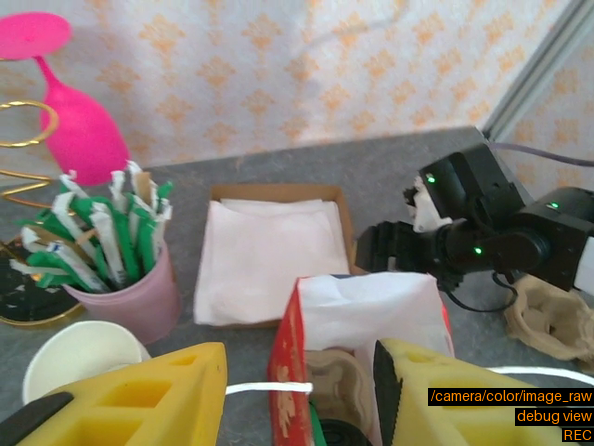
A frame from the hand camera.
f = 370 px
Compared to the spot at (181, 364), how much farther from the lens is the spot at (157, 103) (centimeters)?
50.6 cm
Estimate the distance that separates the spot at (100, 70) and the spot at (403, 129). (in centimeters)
58.9 cm
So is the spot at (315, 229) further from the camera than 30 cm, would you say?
yes
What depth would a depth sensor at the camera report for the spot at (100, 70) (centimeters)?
51.9 cm
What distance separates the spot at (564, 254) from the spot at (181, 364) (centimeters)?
30.1 cm
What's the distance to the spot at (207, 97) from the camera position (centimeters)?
60.2 cm
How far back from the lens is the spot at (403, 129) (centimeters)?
79.5 cm
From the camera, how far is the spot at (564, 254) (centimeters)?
27.3 cm
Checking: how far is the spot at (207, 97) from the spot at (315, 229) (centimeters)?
28.2 cm
